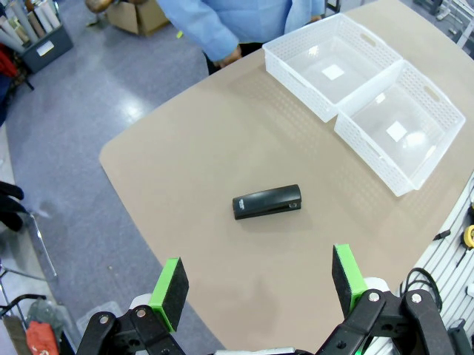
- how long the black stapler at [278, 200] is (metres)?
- 0.11m
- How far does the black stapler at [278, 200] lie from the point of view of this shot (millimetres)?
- 433mm
